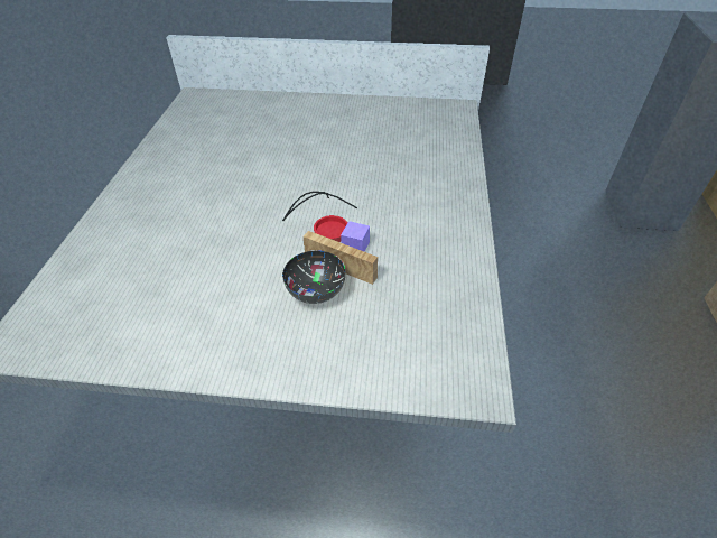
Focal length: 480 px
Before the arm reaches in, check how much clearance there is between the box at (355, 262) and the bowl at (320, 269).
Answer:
about 9 mm
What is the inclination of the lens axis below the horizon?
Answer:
about 46 degrees
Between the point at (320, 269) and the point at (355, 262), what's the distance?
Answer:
about 73 mm
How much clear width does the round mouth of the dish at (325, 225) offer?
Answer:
about 66 mm
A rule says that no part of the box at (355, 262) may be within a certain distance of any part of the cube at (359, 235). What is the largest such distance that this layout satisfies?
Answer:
about 33 mm
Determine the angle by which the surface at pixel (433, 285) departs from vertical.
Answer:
about 90 degrees
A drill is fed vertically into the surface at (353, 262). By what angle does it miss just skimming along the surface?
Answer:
about 1 degree
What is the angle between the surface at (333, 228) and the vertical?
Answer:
about 90 degrees
